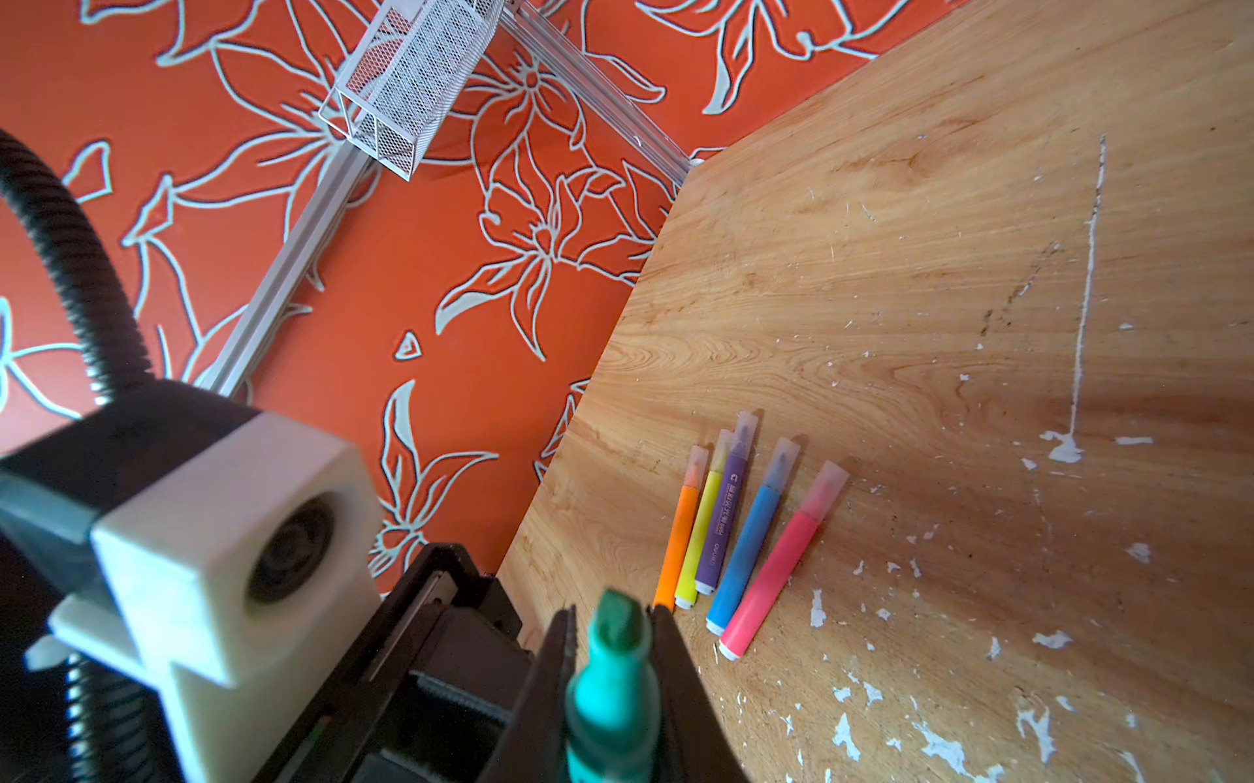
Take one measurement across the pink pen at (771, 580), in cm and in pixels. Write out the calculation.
True size ≈ 13.2 cm
Endpoints: (726, 656), (839, 466)
Size in pixels = √((839 - 726)² + (656 - 466)²) = 221 px
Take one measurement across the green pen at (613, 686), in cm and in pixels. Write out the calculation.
True size ≈ 1.4 cm
Endpoints: (568, 686), (658, 686)
Size in pixels = 658 - 568 = 90 px
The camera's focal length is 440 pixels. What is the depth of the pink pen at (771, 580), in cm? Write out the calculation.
Distance = focal length × true size / size in pixels = 440 × 13.2 / 221 = 26.3 cm
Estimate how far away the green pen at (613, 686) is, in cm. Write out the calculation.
Distance = focal length × true size / size in pixels = 440 × 1.4 / 90 = 6.8 cm
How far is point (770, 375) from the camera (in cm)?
37.3
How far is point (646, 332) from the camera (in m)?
0.612
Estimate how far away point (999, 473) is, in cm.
21.4
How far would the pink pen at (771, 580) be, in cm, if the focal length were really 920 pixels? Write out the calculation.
Distance = focal length × true size / size in pixels = 920 × 13.2 / 221 = 55.0 cm
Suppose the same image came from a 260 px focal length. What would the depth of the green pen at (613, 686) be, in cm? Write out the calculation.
Distance = focal length × true size / size in pixels = 260 × 1.4 / 90 = 4.0 cm
